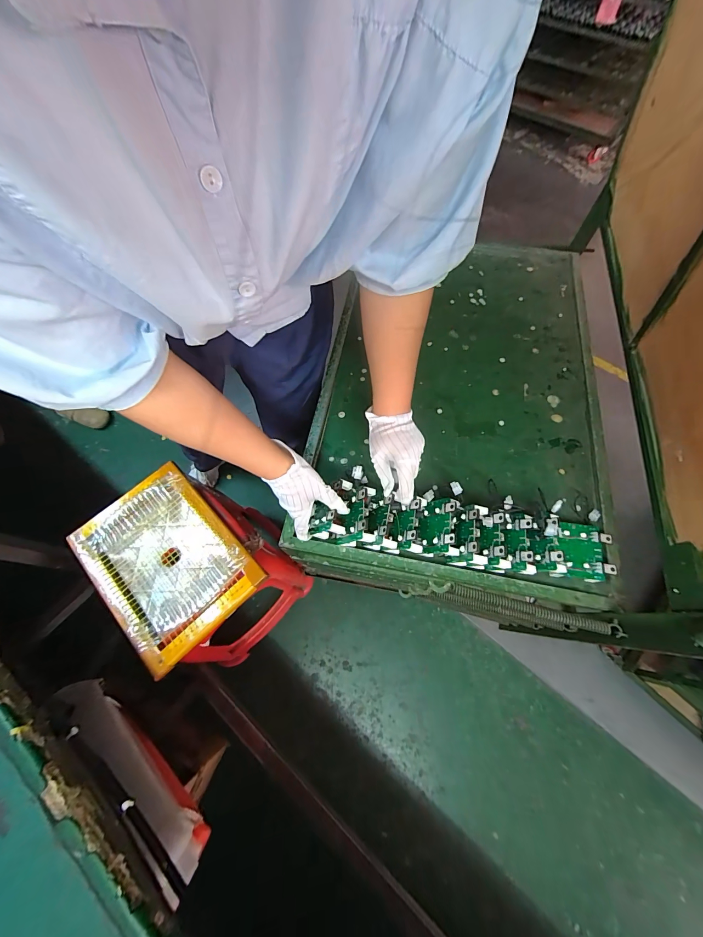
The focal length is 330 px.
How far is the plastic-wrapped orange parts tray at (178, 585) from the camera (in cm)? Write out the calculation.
Edges: (113, 502), (212, 635)
Actual span: about 33.5 cm
Span in the image = sqrt((212 - 113)^2 + (635 - 502)^2) = 166 px
Distance from the camera = focal length * actual span / span in the image = 330 * 33.5 / 166 = 66.6 cm
